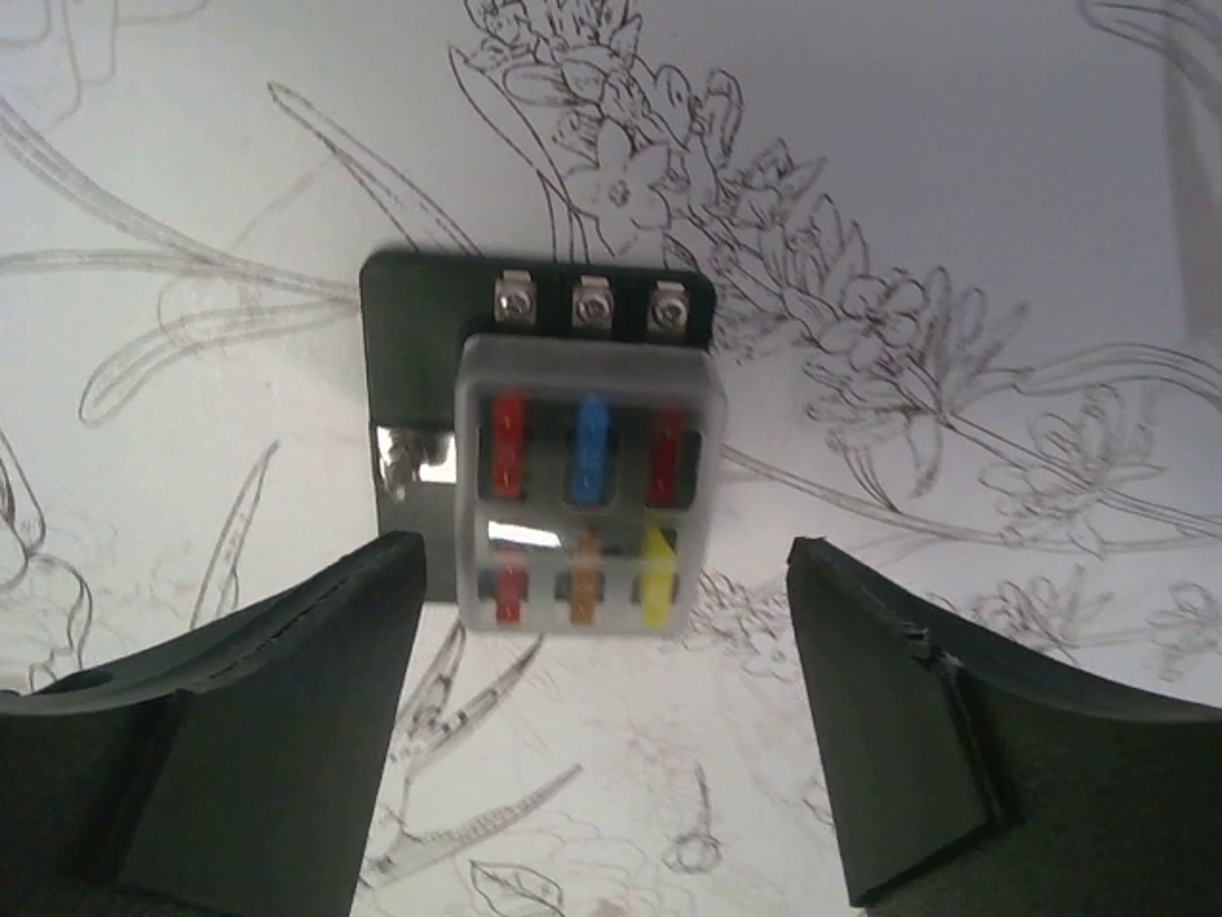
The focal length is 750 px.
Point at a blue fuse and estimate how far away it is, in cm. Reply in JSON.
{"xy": [587, 482], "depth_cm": 14.2}
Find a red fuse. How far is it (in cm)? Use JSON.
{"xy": [510, 405], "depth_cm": 13.6}
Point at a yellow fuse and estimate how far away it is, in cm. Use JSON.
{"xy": [655, 553], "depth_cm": 15.1}
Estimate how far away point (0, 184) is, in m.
0.14
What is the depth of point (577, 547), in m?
0.15
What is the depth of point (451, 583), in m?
0.18
